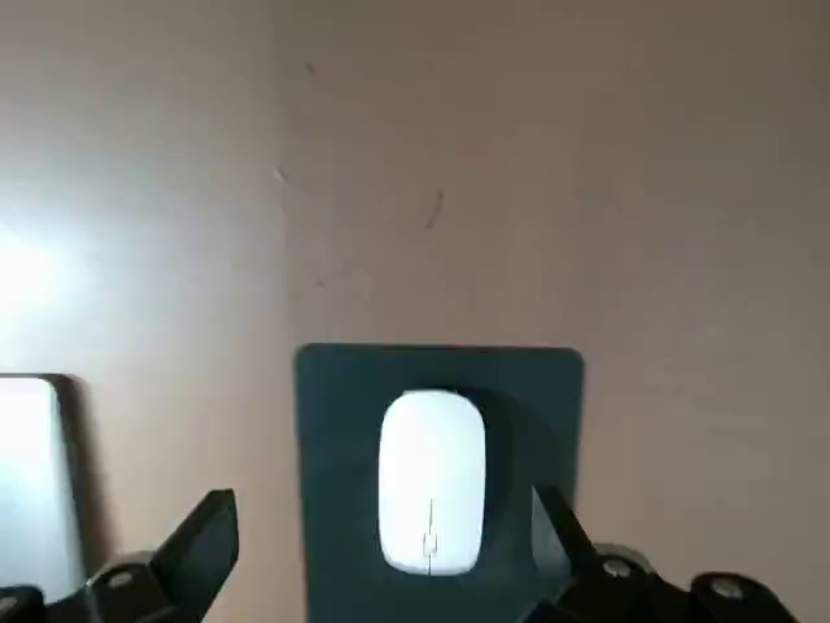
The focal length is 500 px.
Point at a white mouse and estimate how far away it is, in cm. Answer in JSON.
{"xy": [431, 464], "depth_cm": 27.3}
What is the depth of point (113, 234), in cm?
29.0
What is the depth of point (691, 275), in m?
0.271
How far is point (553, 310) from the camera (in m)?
0.280
